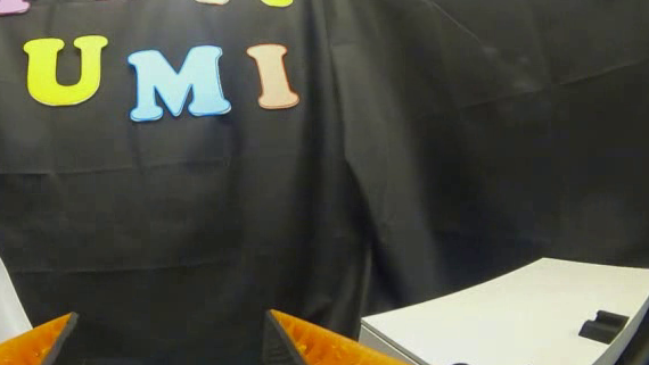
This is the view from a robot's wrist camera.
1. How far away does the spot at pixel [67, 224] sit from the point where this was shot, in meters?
Approximately 0.981 meters.
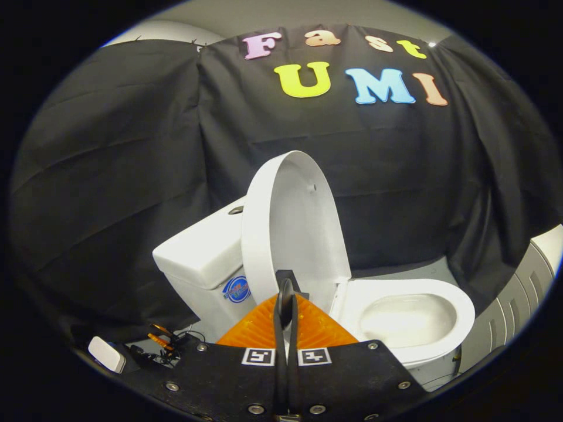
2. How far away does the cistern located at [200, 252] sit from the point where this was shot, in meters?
Approximately 0.219 meters.
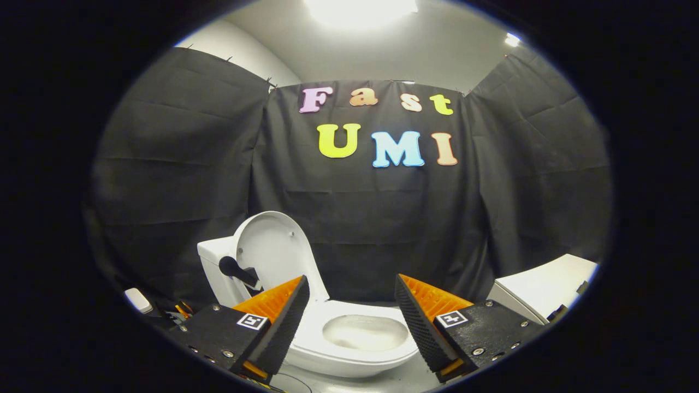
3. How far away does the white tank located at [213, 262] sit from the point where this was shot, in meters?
Approximately 0.288 meters.
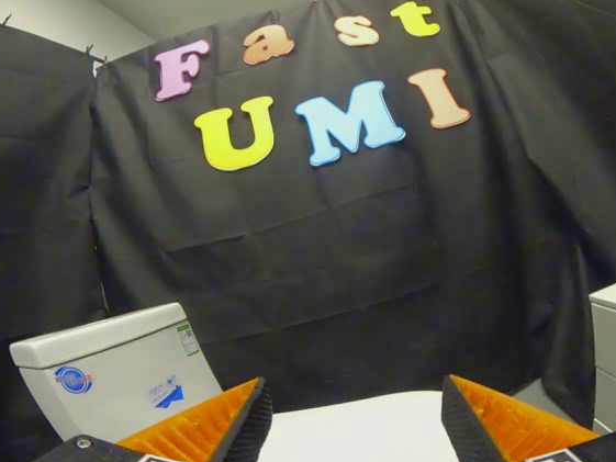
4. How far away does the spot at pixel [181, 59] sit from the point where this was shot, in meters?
Approximately 1.567 meters.
